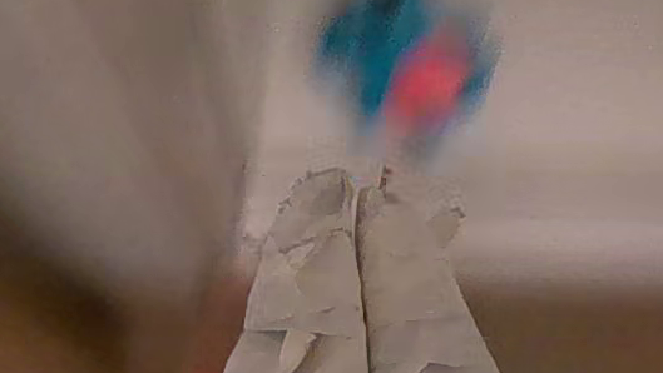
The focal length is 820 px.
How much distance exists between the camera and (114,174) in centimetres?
57.0

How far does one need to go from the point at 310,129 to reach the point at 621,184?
1.062 ft

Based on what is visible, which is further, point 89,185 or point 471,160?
point 471,160

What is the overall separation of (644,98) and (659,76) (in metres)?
0.030

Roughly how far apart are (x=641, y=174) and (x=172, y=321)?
0.512m

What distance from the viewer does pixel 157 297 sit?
2.723ft

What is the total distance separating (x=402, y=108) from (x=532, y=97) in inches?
6.30

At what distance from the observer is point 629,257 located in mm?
839

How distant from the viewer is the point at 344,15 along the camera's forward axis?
0.834m

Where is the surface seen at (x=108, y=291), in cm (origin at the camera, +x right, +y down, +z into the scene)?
(-23.1, 10.7, 81.6)

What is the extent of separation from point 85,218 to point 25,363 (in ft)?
0.409

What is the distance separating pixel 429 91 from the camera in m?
0.808

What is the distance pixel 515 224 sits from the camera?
2.772 ft

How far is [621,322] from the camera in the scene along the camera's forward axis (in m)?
0.884

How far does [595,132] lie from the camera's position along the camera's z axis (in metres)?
0.875

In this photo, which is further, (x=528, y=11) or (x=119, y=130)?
(x=528, y=11)

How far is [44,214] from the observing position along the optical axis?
0.620 m

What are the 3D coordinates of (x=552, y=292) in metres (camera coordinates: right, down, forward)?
(0.234, 0.114, 0.892)

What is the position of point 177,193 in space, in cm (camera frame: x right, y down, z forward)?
(-12.0, 0.5, 61.8)

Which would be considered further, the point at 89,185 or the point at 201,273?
the point at 201,273

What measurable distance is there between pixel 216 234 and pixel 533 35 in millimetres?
417
